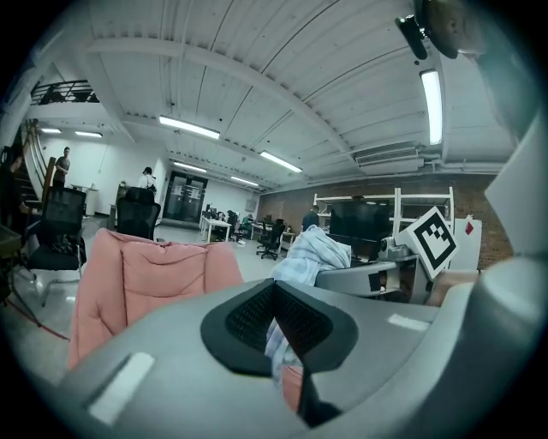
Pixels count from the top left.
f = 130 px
[request] Which one is deeper in the image, the spot at (291, 203) or the spot at (275, 262)?
[reply] spot at (291, 203)
[request] Which one is deeper in the image, the spot at (209, 105) or the spot at (207, 138)?
[reply] spot at (207, 138)
[request] Which one is deeper in the image, the spot at (211, 270) or the spot at (363, 214)?
[reply] spot at (363, 214)
[request] how far is it the spot at (324, 153) to the spot at (211, 270)
(Unit: metres) Just the number.
[reply] 3.45
[request] How far does the spot at (324, 153) lie from the point of view of this shot in metres? Just the number.
[reply] 2.96
